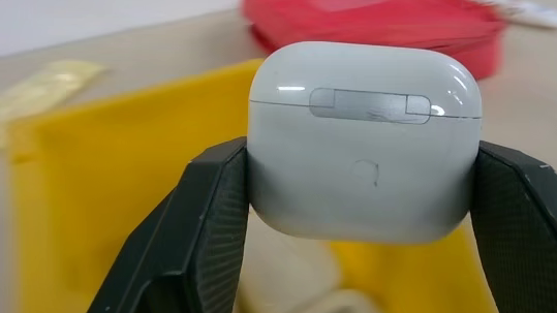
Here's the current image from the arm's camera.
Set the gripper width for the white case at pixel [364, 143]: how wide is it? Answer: 5.0 centimeters
